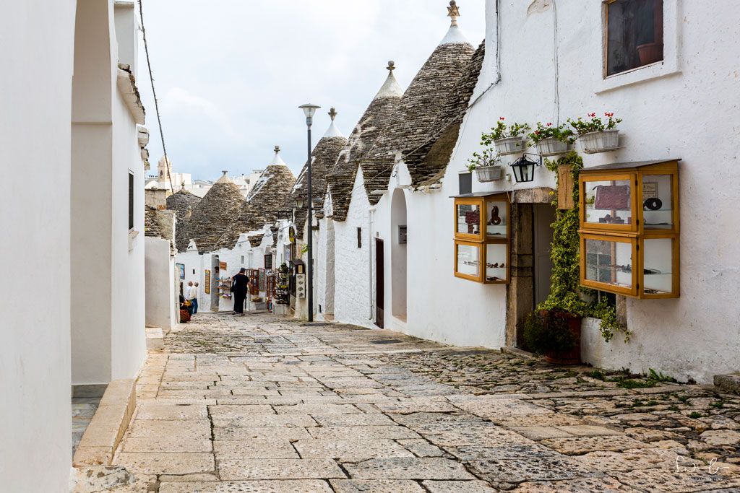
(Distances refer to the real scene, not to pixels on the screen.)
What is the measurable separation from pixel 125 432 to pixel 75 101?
2.30m

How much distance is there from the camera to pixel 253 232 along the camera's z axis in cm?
3622

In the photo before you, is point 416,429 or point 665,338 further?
point 665,338

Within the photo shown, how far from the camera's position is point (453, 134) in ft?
52.3

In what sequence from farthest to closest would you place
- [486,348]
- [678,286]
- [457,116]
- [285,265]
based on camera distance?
[285,265] > [457,116] > [486,348] > [678,286]

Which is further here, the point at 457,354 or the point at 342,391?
the point at 457,354

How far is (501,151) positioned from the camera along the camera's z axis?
8.93 m

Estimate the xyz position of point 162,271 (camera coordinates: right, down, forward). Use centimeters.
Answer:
(-339, 41, 1303)

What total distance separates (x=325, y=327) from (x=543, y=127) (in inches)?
387

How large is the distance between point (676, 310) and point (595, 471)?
285 centimetres

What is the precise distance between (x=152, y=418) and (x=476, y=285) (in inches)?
232

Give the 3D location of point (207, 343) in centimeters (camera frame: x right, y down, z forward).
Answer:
(-237, 142, 1165)

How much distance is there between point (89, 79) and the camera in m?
5.41

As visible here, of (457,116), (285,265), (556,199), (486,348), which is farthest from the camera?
(285,265)

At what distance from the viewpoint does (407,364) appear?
8.52 m

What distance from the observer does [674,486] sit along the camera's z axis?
362 centimetres

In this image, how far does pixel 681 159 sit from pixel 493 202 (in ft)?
10.6

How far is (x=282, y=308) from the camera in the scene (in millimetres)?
29562

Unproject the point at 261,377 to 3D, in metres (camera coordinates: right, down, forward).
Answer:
(-1.02, 1.25, 7.54)

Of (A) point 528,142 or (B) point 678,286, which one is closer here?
(B) point 678,286

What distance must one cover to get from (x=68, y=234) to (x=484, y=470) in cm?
224

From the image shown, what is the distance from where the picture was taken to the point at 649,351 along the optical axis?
6648 millimetres

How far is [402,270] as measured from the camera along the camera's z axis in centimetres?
1531
